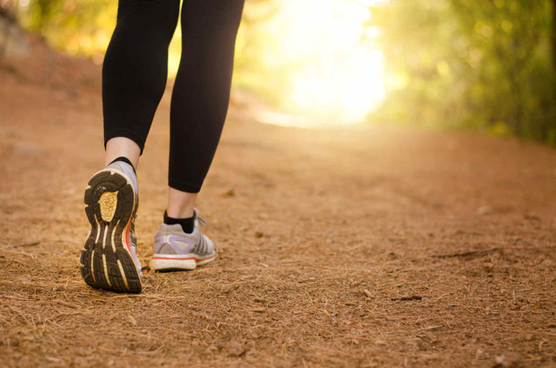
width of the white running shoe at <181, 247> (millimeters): 90
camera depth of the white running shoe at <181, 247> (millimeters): 1143
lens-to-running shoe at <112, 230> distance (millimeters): 995
